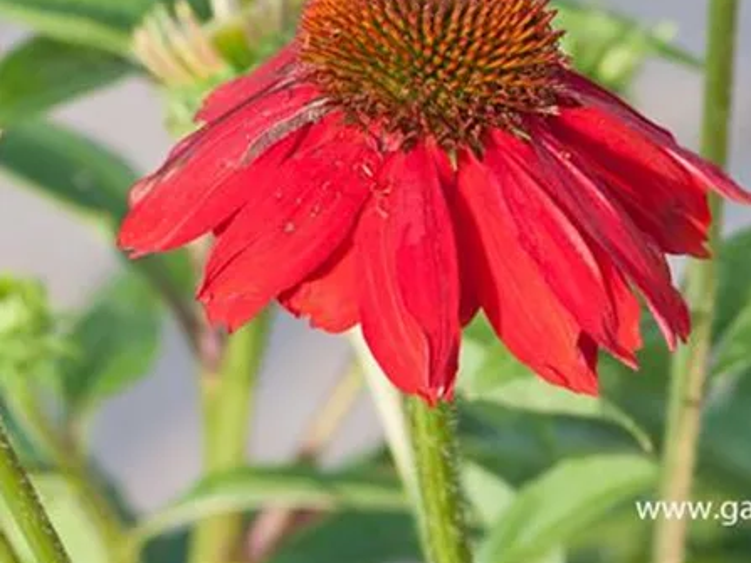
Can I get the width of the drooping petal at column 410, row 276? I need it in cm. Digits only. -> 1.1
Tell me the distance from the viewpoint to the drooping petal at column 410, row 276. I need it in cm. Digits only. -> 43.4
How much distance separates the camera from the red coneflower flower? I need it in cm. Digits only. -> 44.8
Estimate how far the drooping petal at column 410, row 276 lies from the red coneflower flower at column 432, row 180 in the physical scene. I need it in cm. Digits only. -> 1.8
